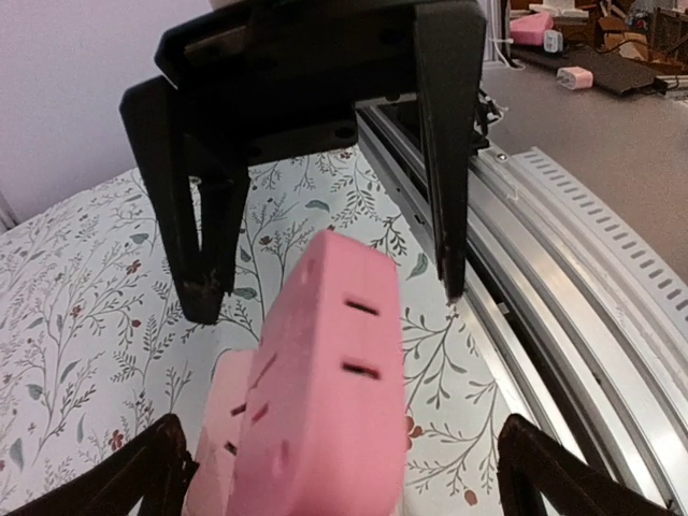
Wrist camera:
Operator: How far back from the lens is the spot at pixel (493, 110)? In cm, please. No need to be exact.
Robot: around 42 cm
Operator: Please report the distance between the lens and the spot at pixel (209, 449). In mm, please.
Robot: around 97 mm
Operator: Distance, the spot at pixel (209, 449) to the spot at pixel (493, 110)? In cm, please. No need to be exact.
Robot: around 46 cm
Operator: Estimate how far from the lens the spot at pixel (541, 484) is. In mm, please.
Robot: around 67 mm
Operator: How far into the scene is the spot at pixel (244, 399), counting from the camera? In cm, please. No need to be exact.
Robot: around 10 cm
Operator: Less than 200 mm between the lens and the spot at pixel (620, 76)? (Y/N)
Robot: N
